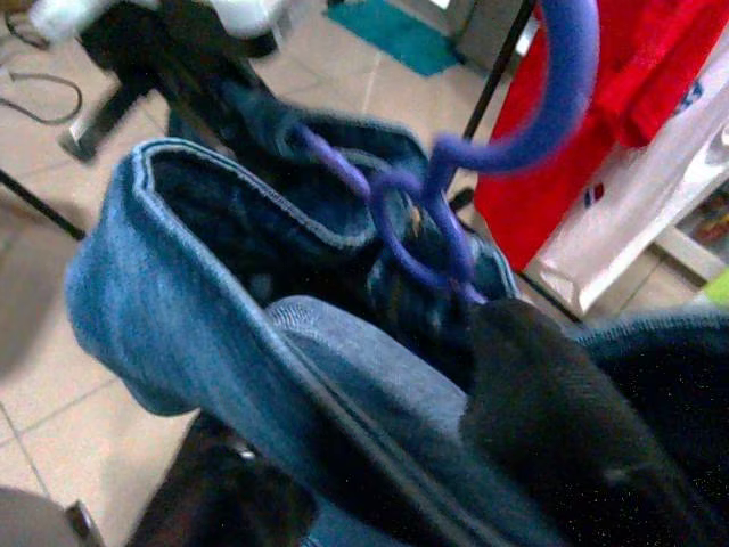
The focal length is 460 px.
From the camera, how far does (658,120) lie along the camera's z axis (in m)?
0.558

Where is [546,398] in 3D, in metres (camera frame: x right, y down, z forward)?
(0.026, 0.019, 0.065)

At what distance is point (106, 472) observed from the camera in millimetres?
701

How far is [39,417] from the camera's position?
0.726 metres

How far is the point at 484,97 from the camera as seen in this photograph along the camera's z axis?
2.317ft

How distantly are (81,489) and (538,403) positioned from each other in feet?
2.710

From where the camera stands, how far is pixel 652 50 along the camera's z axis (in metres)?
0.544

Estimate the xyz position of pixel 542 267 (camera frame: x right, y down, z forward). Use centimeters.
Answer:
(31.6, 0.1, 81.0)

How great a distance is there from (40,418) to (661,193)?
3.264 feet

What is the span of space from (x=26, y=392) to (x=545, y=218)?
0.898 m

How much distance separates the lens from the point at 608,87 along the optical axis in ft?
1.983

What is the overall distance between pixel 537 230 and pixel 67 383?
0.833 meters

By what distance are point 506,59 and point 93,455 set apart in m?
0.871

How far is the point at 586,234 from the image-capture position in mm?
750

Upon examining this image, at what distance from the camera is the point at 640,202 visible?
0.662m

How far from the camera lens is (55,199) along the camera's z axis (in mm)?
928

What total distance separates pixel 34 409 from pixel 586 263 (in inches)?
36.52

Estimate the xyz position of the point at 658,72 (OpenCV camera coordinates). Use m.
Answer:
(0.351, -0.231, 0.543)

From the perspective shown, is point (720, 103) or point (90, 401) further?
point (90, 401)
